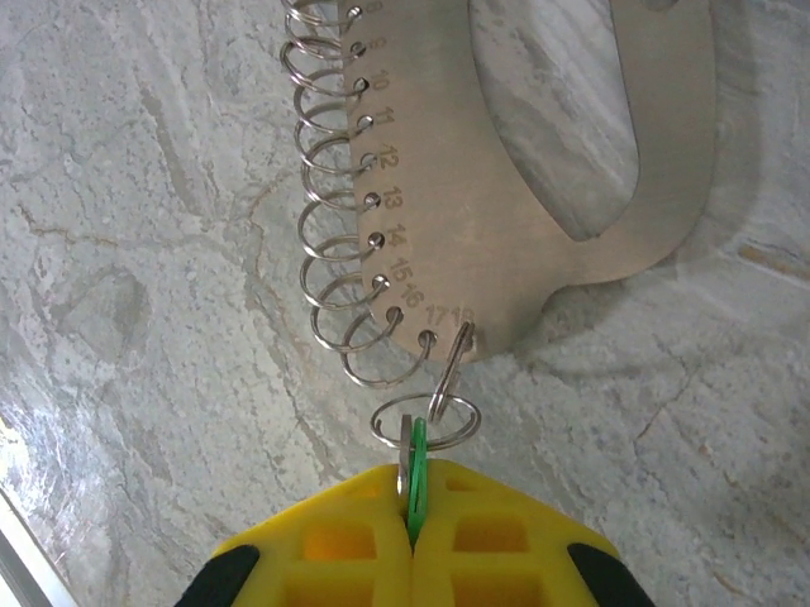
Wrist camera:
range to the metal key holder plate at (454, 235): 4.6 inches.
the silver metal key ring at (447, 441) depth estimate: 4.6 inches.
